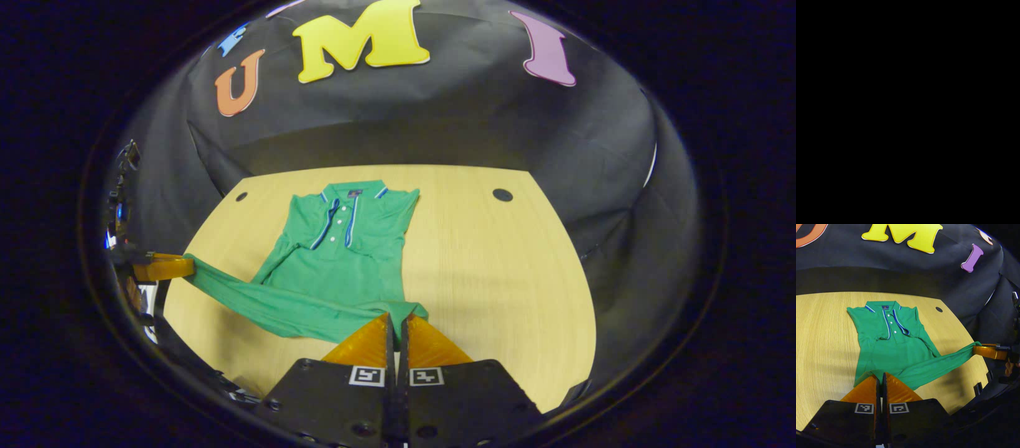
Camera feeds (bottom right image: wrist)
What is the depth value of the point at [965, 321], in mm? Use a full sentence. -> Seen from the camera, the point at [965, 321] lies at a depth of 761 millimetres.
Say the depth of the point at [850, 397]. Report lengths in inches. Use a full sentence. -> Relative to the camera, the point at [850, 397] sits at a depth of 2.5 inches.
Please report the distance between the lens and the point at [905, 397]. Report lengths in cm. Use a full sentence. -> The point at [905, 397] sits 8.0 centimetres from the camera.
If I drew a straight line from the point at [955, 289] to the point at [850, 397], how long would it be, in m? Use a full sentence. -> The straight-line distance between the point at [955, 289] and the point at [850, 397] is 0.719 metres.
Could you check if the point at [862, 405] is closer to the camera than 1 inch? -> no
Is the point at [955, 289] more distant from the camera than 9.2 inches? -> yes
